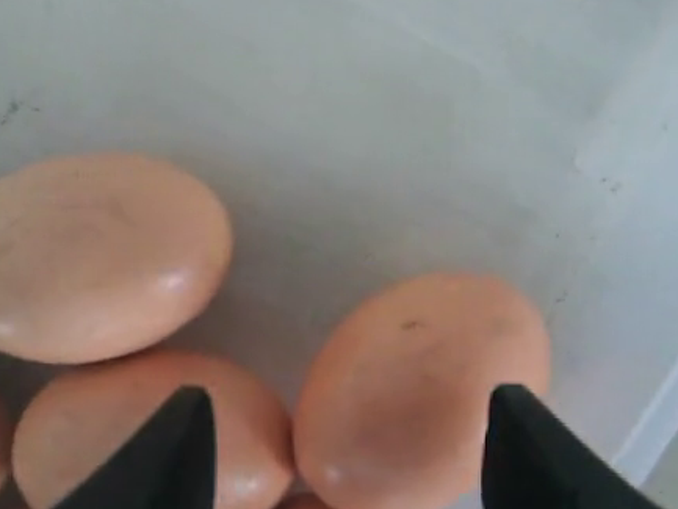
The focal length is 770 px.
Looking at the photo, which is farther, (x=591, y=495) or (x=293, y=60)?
(x=293, y=60)

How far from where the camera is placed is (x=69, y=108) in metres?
0.186

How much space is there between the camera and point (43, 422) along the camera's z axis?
0.517 feet

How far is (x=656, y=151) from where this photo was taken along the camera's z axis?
0.173 meters

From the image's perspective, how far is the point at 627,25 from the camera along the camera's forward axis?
6.65 inches

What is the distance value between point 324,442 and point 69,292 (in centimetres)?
5.5

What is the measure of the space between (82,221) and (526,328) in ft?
0.290

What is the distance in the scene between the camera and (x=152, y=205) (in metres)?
0.149

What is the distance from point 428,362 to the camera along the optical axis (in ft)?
0.479

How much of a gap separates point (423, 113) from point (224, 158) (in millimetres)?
48

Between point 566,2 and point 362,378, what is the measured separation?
0.309ft

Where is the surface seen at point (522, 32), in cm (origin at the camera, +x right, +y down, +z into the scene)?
(4.1, -5.0, 17.2)

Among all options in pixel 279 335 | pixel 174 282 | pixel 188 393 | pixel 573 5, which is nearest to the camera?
pixel 188 393

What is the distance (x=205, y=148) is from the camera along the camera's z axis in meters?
0.184

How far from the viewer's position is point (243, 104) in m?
0.182

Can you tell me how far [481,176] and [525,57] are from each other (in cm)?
2.8

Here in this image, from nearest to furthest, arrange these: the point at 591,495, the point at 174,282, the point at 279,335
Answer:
the point at 591,495
the point at 174,282
the point at 279,335

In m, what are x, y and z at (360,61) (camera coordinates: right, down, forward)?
(0.005, -0.044, 0.177)

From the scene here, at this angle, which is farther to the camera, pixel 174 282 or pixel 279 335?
pixel 279 335

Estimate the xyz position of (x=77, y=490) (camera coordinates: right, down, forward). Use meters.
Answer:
(-0.029, 0.026, 0.087)

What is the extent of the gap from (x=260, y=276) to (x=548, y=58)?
0.084 m

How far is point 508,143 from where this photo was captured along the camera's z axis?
0.176 metres

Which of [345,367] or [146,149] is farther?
[146,149]
